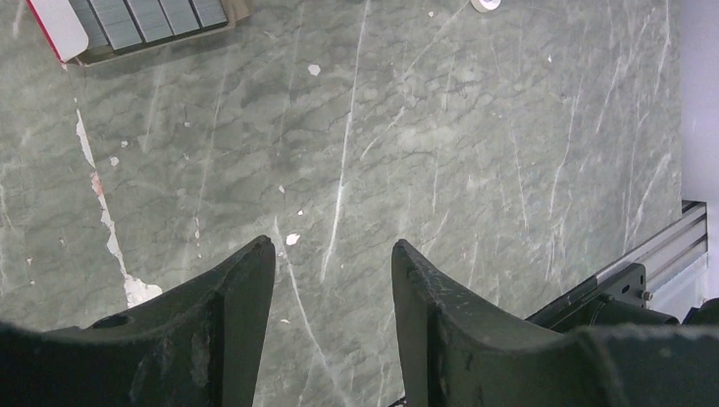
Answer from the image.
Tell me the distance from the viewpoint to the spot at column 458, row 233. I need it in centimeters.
~31 centimeters

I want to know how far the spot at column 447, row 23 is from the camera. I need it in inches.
~11 inches

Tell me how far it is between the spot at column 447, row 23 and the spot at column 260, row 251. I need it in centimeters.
~23 centimeters

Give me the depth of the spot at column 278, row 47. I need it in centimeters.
~22 centimeters

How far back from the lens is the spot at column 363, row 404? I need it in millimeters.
~276 millimeters

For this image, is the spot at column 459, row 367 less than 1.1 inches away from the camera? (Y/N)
N

